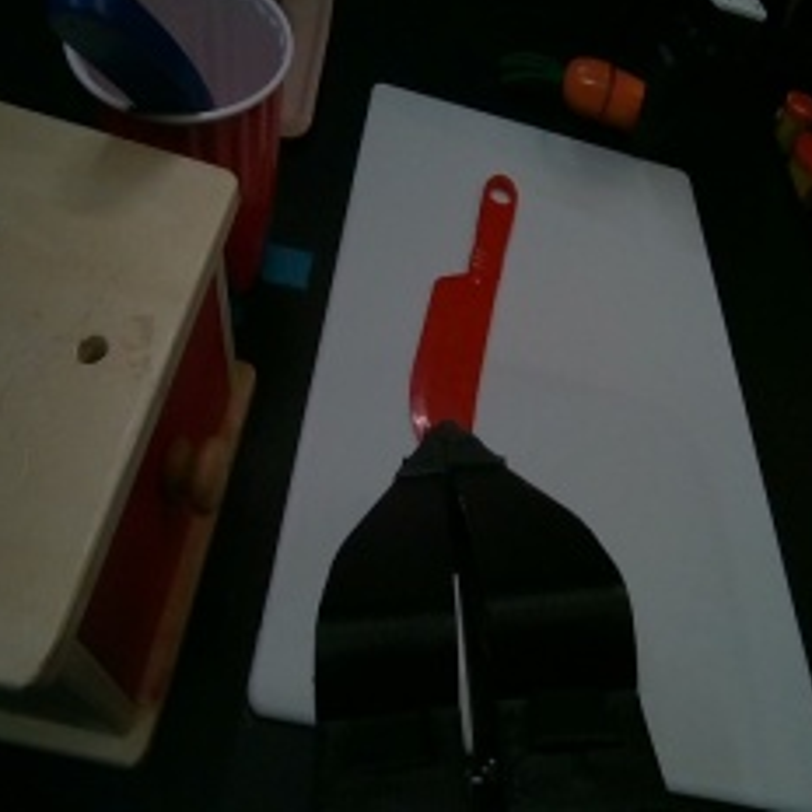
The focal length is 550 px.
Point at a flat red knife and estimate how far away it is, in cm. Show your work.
Pixel: (456, 302)
Opposite edges: (433, 300), (491, 312)
Apparent size = sqrt((491 - 433)^2 + (312 - 300)^2) = 59 px
Physical size ≈ 3.7 cm
Depth = focal length * physical size / apparent size = 550 * 3.7 / 59 = 34.5 cm
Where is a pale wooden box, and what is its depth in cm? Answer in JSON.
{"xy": [89, 337], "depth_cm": 16.9}
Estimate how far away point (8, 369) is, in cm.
16.0
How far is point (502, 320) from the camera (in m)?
0.36
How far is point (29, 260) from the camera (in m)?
0.18
